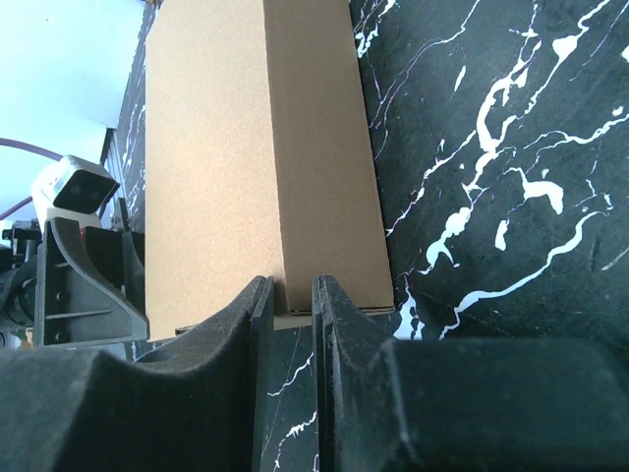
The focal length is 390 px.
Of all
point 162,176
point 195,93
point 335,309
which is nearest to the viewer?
point 335,309

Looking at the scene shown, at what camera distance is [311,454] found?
22.3 cm

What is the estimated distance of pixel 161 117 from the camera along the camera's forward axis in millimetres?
274

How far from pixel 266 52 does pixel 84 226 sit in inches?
10.49

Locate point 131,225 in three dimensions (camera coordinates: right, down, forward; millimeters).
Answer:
(-290, -22, 607)

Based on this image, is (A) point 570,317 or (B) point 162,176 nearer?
(A) point 570,317

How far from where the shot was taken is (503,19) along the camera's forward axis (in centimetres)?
14.8

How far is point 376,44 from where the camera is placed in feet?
0.662

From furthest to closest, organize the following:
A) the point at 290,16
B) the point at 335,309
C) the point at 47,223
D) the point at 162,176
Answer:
the point at 47,223, the point at 162,176, the point at 290,16, the point at 335,309

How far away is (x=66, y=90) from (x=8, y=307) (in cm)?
54.2

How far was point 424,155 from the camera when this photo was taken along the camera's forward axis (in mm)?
174

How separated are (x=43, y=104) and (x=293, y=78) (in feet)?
2.451

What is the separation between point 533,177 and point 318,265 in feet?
0.278

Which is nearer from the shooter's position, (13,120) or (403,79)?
(403,79)

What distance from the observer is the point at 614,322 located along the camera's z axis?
0.115 m

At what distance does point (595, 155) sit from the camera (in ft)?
0.399

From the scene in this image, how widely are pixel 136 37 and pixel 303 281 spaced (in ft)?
2.342

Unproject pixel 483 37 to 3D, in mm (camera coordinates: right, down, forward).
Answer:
(68, -81, 154)

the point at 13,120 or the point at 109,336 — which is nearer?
the point at 109,336

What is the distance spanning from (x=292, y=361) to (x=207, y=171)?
0.127m

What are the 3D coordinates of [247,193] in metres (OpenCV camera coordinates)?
(-0.030, -0.020, 0.171)

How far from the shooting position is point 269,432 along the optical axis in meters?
0.258

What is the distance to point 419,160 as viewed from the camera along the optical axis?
0.577 feet
